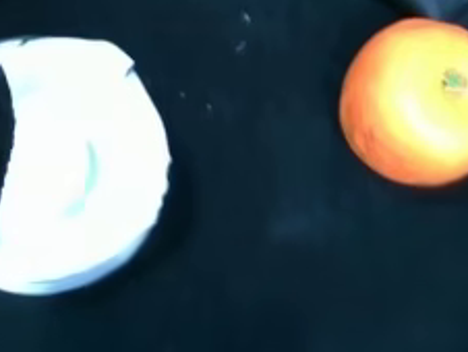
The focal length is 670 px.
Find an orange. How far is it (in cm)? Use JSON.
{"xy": [421, 112], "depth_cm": 28.1}
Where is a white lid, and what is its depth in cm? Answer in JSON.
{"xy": [90, 156], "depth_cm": 26.8}
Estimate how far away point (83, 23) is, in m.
0.32
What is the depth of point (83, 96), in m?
0.27
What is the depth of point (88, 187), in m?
0.26
